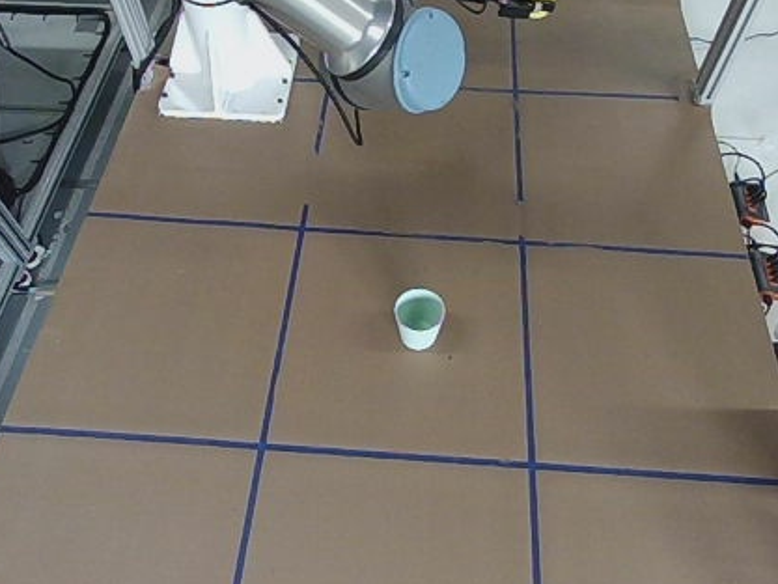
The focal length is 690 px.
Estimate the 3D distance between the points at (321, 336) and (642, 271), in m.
0.57
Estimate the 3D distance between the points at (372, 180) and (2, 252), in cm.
136.1
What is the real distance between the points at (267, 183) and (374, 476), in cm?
59.4
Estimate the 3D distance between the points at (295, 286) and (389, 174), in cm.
29.9
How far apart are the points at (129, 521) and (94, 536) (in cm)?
5.0
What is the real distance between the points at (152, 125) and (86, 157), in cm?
123.5
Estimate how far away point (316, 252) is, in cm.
121.9
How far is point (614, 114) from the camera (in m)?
1.42
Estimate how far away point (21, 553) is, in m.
0.94
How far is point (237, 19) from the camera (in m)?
1.32
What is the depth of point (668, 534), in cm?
95.2
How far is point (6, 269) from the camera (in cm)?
206.0
